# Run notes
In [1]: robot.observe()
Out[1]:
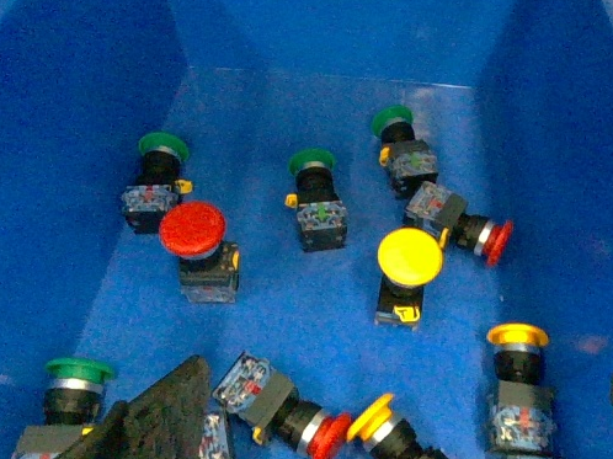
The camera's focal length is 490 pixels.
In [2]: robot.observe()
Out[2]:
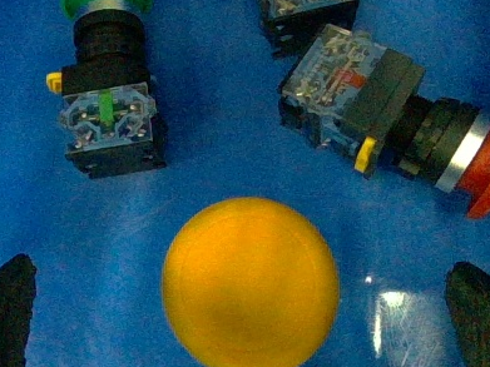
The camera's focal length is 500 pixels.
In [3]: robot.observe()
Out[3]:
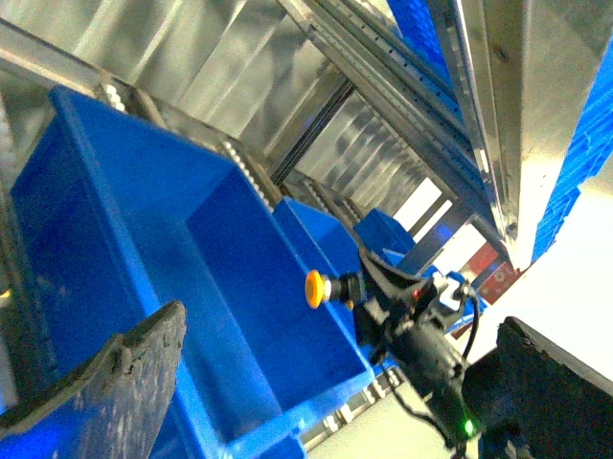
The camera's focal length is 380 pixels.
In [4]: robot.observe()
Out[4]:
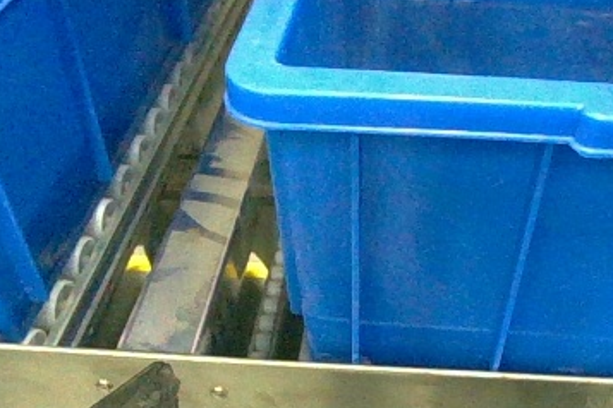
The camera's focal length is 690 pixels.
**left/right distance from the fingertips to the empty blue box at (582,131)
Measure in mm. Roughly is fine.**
right: 50 millimeters

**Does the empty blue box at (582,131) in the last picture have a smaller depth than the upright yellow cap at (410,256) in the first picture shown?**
yes

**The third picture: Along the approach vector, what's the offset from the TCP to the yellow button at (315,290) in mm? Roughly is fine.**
234 millimeters

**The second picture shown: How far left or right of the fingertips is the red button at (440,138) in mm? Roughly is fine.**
right: 68 millimeters

